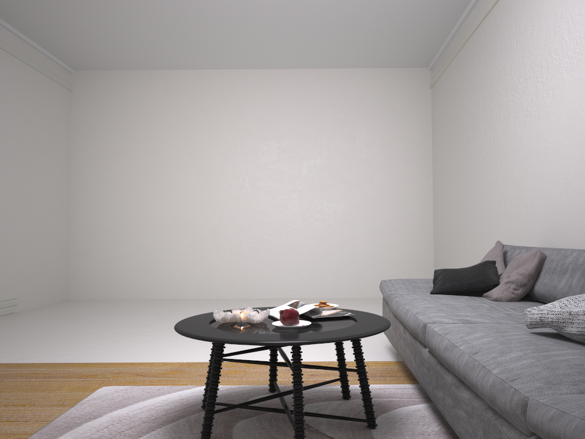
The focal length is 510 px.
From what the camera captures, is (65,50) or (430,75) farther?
(430,75)

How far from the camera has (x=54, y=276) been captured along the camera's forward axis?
664cm

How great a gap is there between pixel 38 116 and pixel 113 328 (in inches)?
126

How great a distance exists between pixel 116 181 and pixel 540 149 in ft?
18.2

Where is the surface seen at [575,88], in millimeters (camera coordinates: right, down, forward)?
(1653, -828, 3184)

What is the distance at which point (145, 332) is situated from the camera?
4.45 m

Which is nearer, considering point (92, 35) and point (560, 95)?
point (560, 95)

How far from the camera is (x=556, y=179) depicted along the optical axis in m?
3.44

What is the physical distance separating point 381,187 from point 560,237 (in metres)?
3.78

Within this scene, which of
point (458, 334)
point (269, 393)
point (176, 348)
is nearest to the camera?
point (458, 334)

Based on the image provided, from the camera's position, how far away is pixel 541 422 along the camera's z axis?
41.8 inches

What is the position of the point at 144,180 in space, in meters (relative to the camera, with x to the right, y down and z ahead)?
(-2.36, -0.56, 7.08)

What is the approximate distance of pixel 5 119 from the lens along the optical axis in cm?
561

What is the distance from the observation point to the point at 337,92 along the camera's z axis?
7.12 metres

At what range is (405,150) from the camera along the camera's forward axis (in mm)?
7081

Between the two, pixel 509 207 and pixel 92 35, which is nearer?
pixel 509 207

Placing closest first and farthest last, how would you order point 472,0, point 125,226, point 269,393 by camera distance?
point 269,393 < point 472,0 < point 125,226

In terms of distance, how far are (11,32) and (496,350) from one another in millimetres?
6272

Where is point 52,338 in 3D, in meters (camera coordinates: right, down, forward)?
(-2.17, 0.99, 4.22)

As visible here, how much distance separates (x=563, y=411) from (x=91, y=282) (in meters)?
7.01

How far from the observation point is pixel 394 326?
3137mm

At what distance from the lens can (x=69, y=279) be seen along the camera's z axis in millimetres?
7034

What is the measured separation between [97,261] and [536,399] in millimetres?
6859
